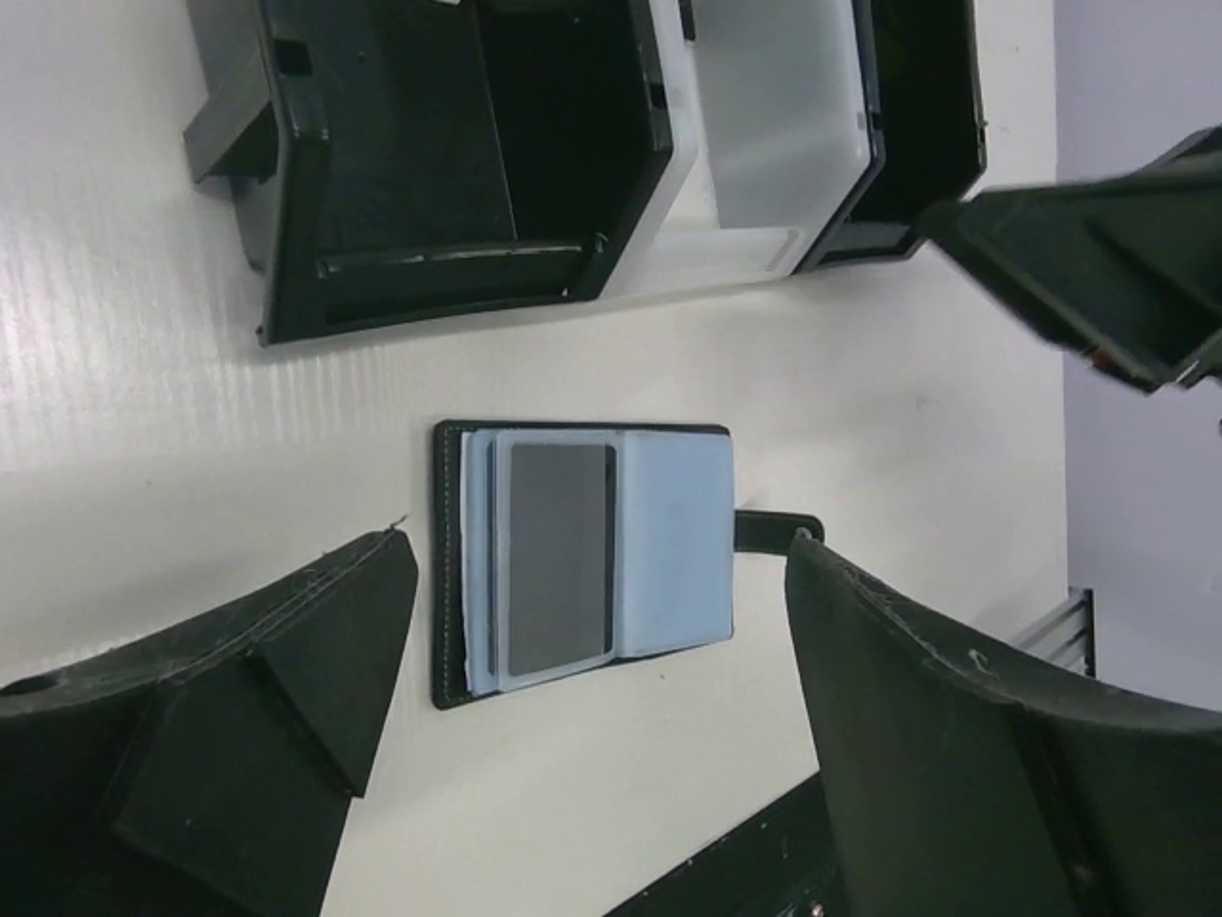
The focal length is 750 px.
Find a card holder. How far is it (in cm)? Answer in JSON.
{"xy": [587, 539], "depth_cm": 29.8}
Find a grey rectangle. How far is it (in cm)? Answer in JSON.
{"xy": [562, 486], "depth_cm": 28.9}
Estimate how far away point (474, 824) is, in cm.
28.0
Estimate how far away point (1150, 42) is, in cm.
63.9
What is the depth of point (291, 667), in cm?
9.5
